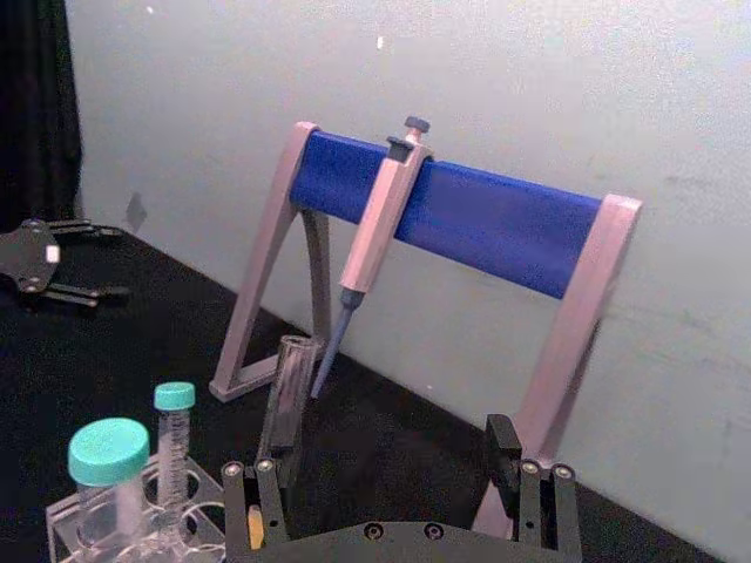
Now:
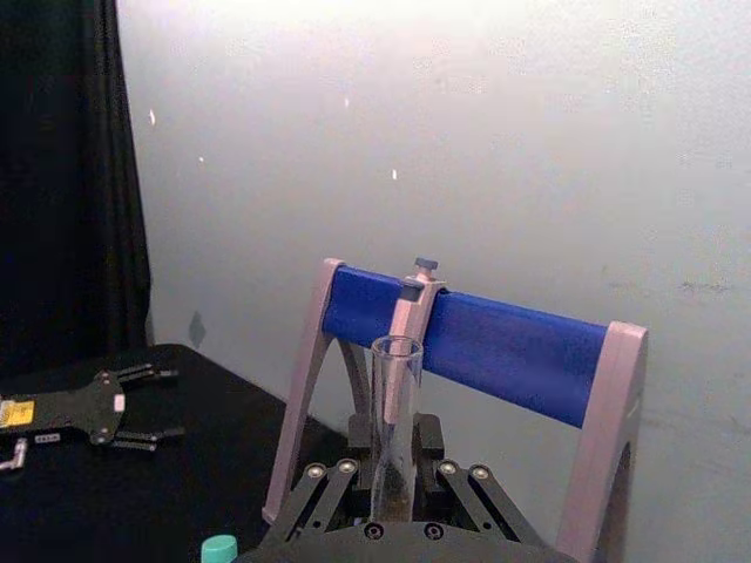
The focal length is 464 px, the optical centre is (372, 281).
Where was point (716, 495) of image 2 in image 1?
[654, 381]
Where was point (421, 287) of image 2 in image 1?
[411, 148]
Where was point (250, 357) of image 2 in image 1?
[197, 242]
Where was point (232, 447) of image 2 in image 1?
[177, 326]
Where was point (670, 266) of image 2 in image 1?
[658, 160]
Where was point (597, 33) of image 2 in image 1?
out of view
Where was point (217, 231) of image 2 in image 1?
[166, 99]
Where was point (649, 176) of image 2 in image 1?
[656, 60]
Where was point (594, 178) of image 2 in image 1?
[598, 60]
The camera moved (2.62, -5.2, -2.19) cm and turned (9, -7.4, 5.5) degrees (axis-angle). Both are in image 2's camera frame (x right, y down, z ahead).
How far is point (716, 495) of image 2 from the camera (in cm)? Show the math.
Match in image 1: (654, 381)
Lens distortion: small
With the camera's turn undone = (654, 381) rotated by (-9, 7.4, -5.5) degrees = (773, 439)
Disparity in x = 773 - 716 = 57 px
Pixels from centre = 773 - 372 = 401 px
Depth = (focal length * move right - pixels from centre * move ahead) / disparity = (464 * 2.62 - 401 * (-2.19)) / 57 = (1215.68 - (-878.19)) / 57 = 2093.87 / 57 = 36.7 cm
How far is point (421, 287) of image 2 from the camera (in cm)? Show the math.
Match in image 1: (411, 148)
Lens distortion: small
With the camera's turn undone = (411, 148) rotated by (-9, 7.4, -5.5) degrees = (461, 217)
Disparity in y = 217 - 287 = -70 px
Pixels from centre = 217 - 281 = -64 px
Depth = (focal length * move down - pixels from centre * move ahead) / disparity = (464 * (-5.2) - (-64) * (-2.19)) / (-70) = (-2412.8 - 140.16) / (-70) = -2552.96 / (-70) = 36.5 cm
